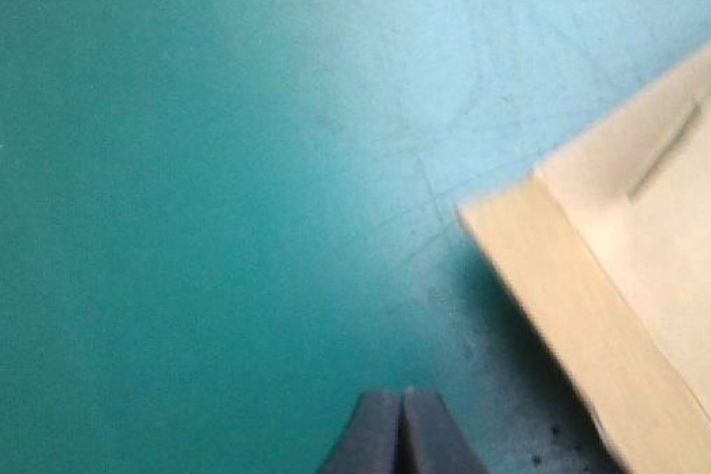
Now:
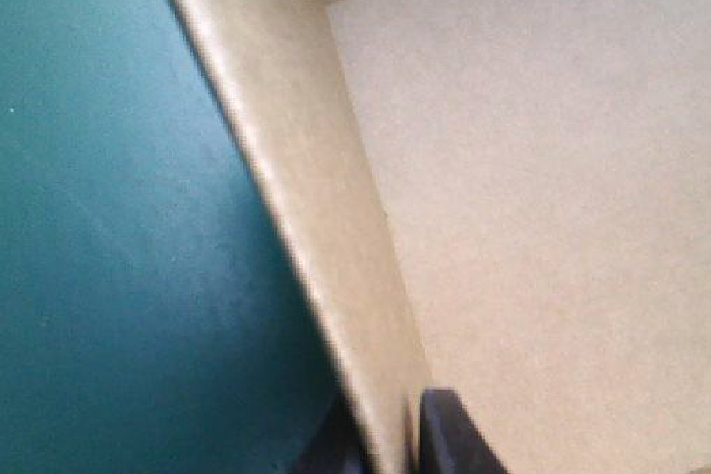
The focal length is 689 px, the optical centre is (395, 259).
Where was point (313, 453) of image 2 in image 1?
on the gripper
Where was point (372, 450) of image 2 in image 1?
on the gripper
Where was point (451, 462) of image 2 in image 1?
on the gripper
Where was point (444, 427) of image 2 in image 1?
on the gripper
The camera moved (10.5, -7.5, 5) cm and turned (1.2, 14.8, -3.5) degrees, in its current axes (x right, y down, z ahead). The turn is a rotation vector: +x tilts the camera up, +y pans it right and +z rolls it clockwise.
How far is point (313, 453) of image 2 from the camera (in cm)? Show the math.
In image 1: it moves with the camera, so can't triangulate
Estimated depth ≈ 9.3 cm
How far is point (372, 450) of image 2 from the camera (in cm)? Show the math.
In image 1: it moves with the camera, so can't triangulate
Estimated depth ≈ 9.5 cm
